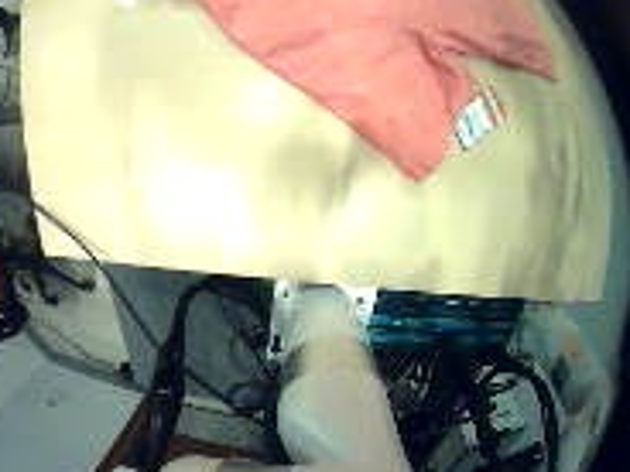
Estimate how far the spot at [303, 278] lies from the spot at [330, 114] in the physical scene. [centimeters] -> Around 17.7 centimeters.
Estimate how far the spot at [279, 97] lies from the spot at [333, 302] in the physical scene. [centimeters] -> Around 22.5 centimeters.
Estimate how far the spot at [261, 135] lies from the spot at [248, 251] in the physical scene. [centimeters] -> Around 12.7 centimeters.
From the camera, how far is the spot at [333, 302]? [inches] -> Somewhere near 12.0 inches.
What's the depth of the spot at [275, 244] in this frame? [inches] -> It's 11.5 inches away.
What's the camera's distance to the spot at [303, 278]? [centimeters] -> The camera is 30.6 centimeters from the spot at [303, 278].
